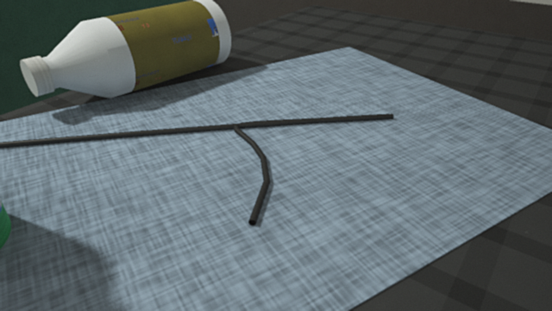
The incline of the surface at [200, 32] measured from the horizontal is 68°.
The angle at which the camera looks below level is 33°.
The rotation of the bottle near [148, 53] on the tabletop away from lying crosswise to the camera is 46°.
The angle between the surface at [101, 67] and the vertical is 6°.
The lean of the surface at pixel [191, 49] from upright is 1°.
